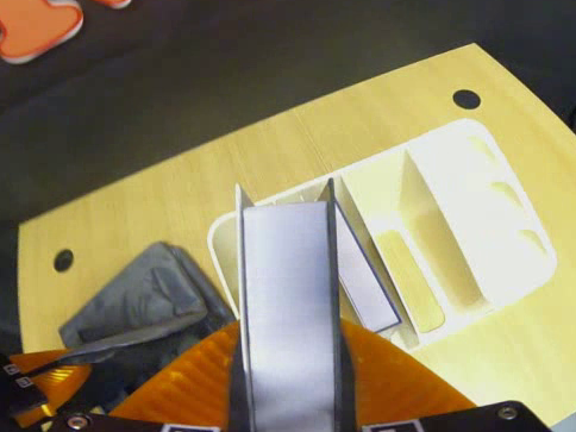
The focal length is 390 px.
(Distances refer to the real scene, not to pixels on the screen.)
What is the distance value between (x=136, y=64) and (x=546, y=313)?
775mm

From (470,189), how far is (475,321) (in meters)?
0.240

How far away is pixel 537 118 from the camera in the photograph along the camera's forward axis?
610 millimetres

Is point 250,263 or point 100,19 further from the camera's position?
point 100,19

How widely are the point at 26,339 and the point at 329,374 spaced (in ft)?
2.638

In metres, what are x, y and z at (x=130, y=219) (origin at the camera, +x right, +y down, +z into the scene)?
(-0.314, 0.014, 0.718)

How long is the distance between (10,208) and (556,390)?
3.622 ft

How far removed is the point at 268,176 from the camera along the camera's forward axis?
0.691 meters

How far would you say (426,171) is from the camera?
43.4 centimetres

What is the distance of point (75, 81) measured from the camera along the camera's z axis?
492 mm

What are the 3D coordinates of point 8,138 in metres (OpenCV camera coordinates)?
(-0.497, -0.140, 0.533)

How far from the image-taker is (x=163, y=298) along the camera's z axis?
1.959 ft

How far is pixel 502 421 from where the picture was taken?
7.2 cm

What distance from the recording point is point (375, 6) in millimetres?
537

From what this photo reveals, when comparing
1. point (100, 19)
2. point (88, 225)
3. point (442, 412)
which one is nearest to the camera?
point (442, 412)

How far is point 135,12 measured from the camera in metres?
0.421

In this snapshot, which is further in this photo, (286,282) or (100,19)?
(100,19)

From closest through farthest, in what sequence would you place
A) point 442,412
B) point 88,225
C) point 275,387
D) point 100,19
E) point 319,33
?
point 442,412, point 275,387, point 100,19, point 319,33, point 88,225

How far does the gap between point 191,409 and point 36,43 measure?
550 millimetres

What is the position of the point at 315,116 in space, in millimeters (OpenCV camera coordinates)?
(57, -224, 732)

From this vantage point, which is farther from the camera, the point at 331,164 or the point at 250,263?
the point at 331,164

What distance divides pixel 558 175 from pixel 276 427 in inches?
26.64

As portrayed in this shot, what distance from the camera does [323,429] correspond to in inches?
4.40
